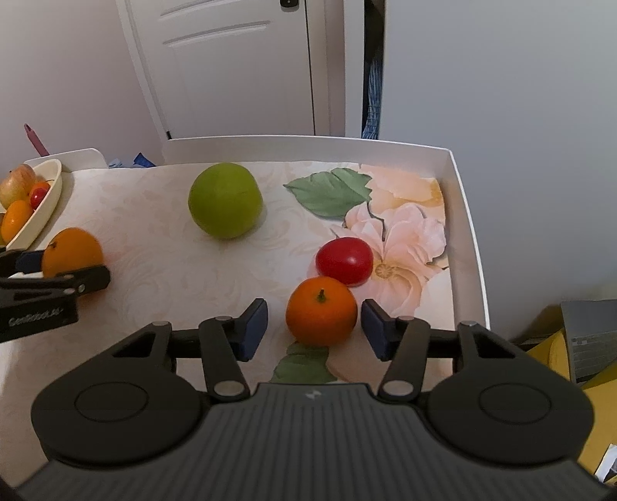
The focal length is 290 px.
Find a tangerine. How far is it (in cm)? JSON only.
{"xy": [322, 308], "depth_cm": 14.1}
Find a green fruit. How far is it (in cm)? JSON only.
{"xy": [226, 202], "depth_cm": 18.0}
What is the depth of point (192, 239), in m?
0.212
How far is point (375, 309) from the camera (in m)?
0.120
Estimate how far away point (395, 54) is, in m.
0.216
